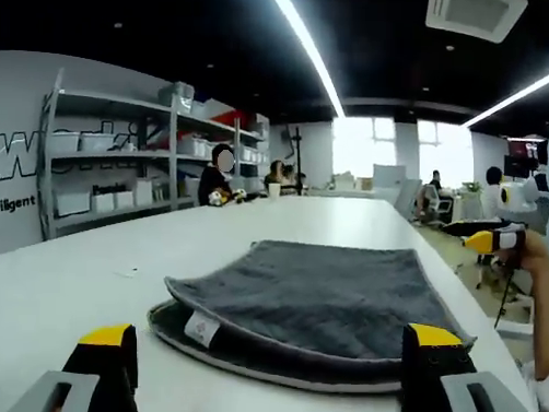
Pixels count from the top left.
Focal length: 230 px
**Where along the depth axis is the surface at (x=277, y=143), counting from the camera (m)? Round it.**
6.4 m

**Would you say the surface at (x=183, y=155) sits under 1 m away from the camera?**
nope

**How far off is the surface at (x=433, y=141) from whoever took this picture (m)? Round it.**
4.9 m

